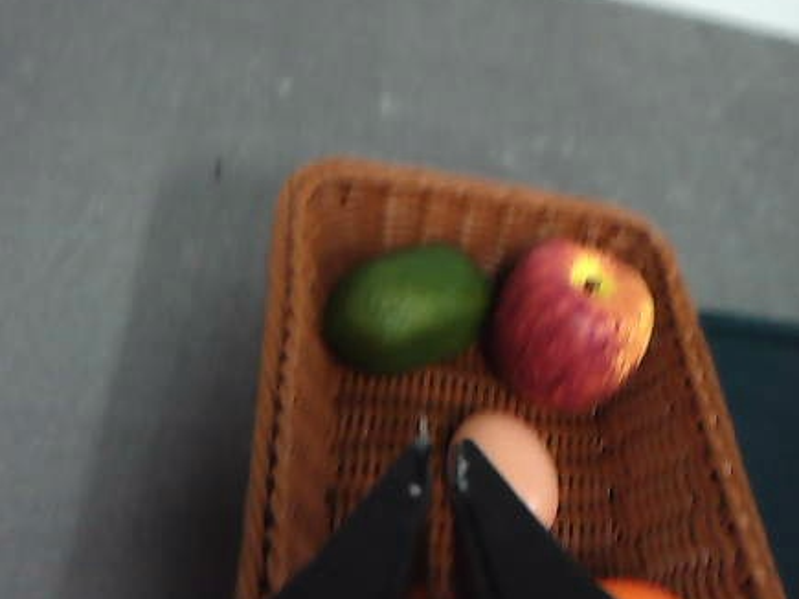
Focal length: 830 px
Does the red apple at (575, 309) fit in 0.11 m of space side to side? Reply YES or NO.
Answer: YES
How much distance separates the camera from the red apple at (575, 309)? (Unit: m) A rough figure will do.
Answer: That's 0.35 m.
